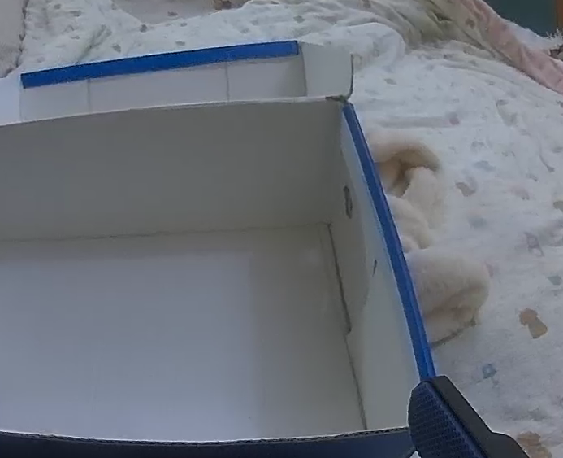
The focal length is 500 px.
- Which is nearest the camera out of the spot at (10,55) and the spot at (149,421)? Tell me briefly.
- Looks like the spot at (149,421).
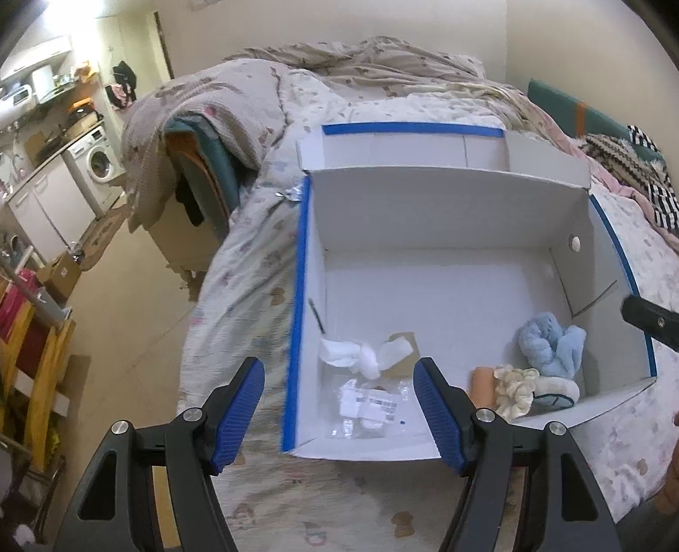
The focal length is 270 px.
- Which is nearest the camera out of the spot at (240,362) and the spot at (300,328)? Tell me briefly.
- Looks like the spot at (300,328).
